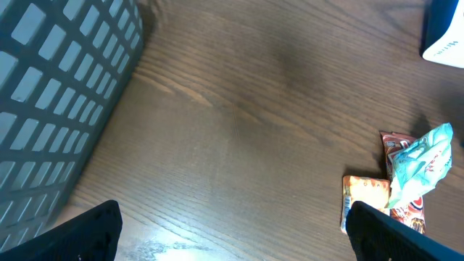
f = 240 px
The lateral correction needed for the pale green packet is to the right.
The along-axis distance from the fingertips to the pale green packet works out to 6.9 in.
